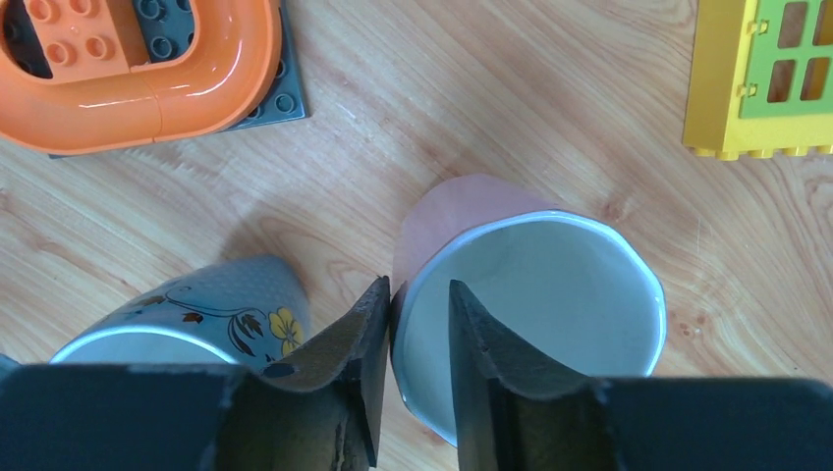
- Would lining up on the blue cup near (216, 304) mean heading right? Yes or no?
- no
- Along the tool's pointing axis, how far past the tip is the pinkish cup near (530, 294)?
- Roughly 1.9 centimetres ahead of the tips.
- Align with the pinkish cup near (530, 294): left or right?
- The pinkish cup near (530, 294)? right.
